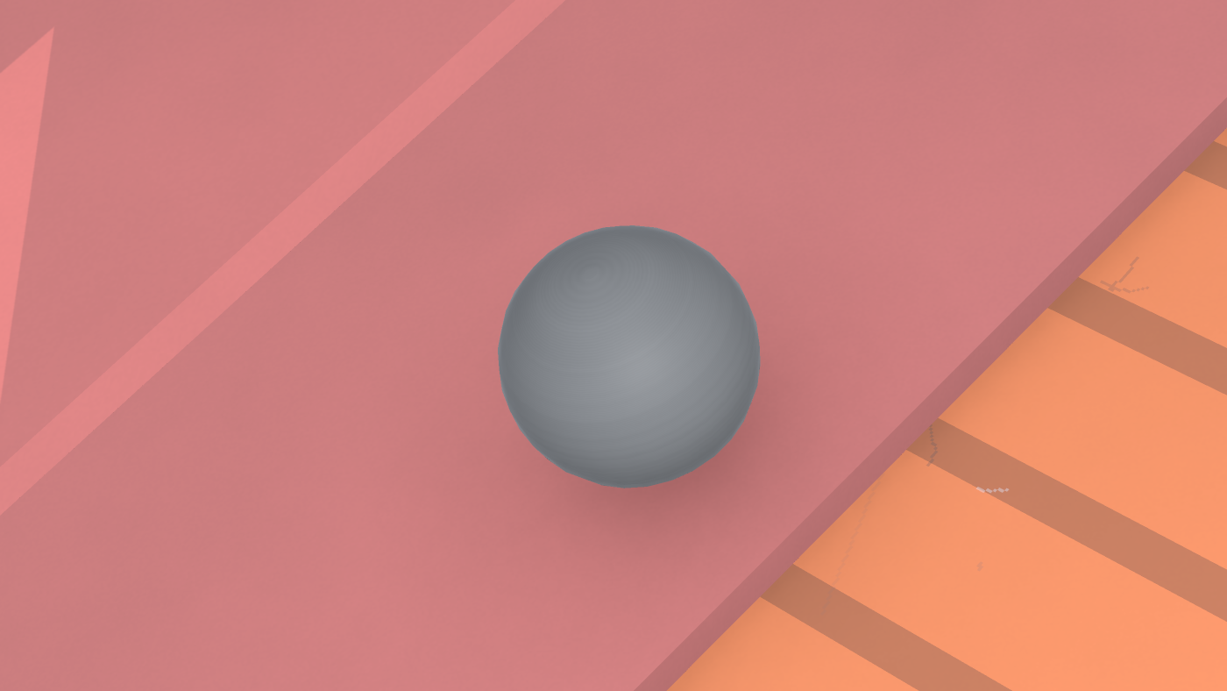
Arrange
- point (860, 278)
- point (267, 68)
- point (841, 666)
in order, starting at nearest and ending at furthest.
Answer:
1. point (267, 68)
2. point (841, 666)
3. point (860, 278)

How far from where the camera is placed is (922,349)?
0.585 metres

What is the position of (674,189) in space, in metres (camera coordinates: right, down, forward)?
(0.011, -0.028, 0.626)

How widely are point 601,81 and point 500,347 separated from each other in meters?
0.096

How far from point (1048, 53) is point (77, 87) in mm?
206

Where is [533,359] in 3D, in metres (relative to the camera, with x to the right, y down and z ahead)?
(-0.013, 0.002, 0.558)

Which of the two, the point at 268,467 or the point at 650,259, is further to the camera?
the point at 268,467

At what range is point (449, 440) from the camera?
0.604 m

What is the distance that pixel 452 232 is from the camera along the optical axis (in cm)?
63.5

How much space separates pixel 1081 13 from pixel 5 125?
0.729 feet

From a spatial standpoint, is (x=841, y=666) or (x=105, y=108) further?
(x=841, y=666)

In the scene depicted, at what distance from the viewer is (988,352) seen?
23.00 inches

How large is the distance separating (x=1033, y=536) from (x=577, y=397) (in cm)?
7.8

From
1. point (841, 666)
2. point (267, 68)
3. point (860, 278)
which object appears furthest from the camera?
point (860, 278)

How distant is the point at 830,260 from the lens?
1.980ft

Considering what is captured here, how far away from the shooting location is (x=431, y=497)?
0.596 metres

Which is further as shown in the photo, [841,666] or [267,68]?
[841,666]

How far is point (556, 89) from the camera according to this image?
2.136ft

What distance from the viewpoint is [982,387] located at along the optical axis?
1.916ft

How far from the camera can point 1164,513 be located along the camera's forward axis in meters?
0.557

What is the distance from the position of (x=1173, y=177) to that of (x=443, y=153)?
14.0cm

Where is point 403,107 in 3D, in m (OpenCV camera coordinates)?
(-0.028, -0.032, 0.463)

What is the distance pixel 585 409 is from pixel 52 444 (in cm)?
12.8
